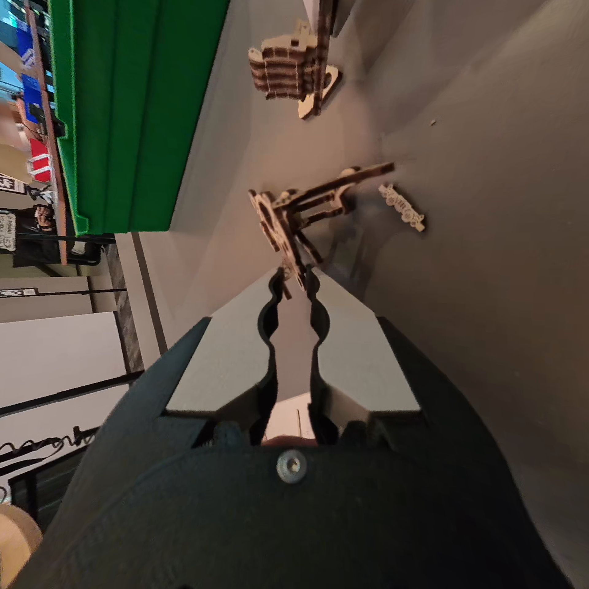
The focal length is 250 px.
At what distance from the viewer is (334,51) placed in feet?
0.47

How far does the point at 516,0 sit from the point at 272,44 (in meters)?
0.09

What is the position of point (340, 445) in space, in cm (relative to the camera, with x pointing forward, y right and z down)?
(5.6, 1.1, 3.4)

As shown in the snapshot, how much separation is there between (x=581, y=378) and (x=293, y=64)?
162mm

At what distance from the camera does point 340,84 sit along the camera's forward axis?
14.2cm

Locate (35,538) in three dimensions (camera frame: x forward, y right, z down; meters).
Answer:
(0.168, -0.177, 0.166)

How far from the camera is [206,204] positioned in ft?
0.89

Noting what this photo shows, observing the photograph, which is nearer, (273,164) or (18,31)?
(273,164)

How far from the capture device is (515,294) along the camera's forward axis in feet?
0.32

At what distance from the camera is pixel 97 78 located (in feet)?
0.65

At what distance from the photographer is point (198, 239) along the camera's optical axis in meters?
0.29

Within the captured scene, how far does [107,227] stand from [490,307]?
1.239 ft

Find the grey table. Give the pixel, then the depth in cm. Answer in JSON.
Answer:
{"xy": [478, 286], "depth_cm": 10.5}

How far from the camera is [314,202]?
13.6cm

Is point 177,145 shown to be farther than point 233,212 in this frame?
Yes

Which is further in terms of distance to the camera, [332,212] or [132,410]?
[332,212]

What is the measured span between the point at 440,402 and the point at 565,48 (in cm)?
12.3

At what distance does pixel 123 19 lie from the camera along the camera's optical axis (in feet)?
0.60
